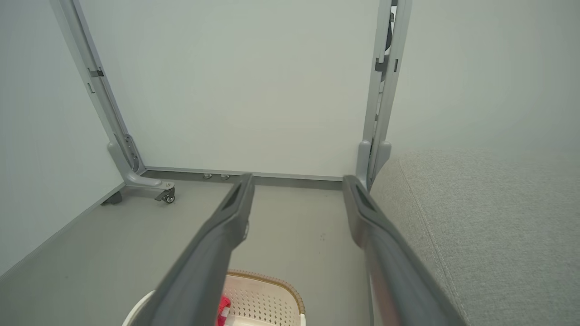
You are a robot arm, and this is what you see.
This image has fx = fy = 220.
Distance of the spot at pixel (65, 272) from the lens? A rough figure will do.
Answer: 647 millimetres
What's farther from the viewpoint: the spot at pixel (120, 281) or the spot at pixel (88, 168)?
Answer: The spot at pixel (88, 168)
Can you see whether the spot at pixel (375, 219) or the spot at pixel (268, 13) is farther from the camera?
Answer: The spot at pixel (268, 13)
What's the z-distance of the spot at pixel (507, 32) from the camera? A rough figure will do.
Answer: 558 millimetres
